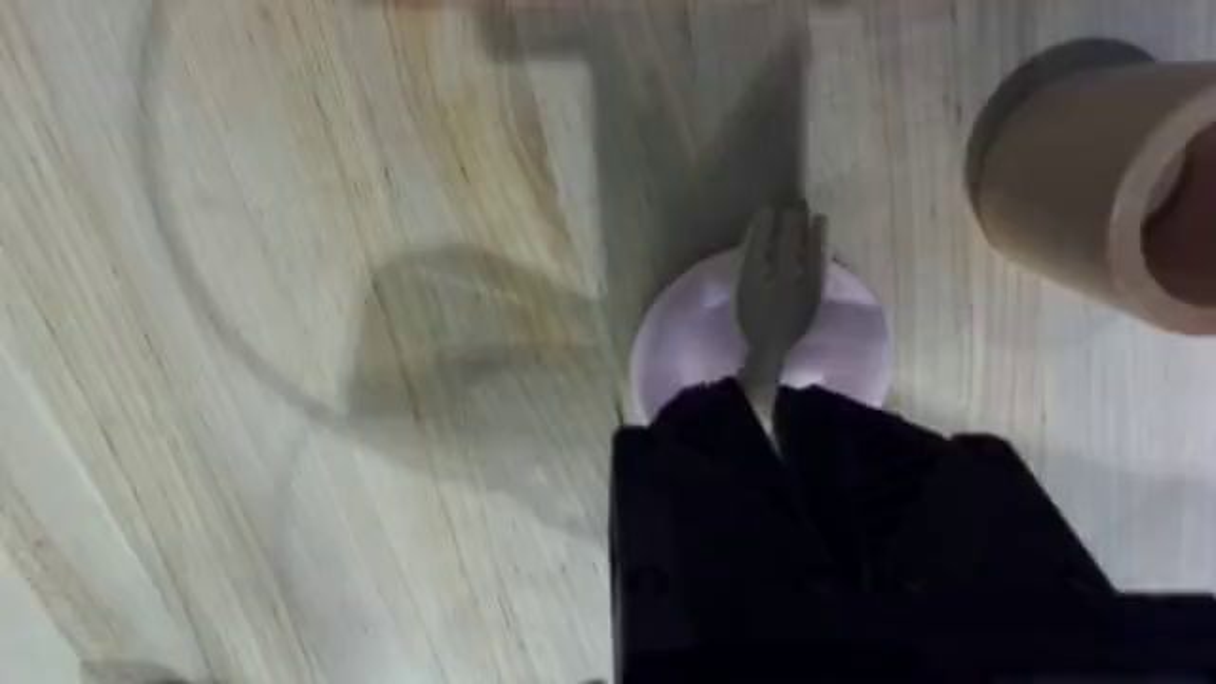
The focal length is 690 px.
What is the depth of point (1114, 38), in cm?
18.7
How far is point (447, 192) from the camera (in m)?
0.20
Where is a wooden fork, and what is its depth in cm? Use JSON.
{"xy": [778, 285], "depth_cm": 19.6}
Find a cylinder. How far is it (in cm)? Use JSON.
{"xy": [1101, 181], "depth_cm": 15.1}
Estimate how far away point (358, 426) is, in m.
0.23
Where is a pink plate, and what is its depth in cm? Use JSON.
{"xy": [857, 342], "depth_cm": 21.0}
